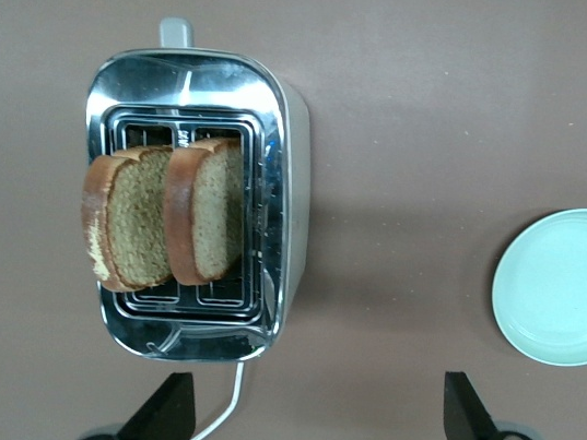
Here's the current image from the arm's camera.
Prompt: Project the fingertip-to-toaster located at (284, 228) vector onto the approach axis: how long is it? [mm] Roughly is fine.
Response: 172mm

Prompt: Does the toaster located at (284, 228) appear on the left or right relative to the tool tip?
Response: Left

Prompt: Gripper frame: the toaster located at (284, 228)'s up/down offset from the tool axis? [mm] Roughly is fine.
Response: Up by 41mm

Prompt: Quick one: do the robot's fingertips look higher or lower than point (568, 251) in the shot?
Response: Lower

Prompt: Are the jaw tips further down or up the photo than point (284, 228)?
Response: Down

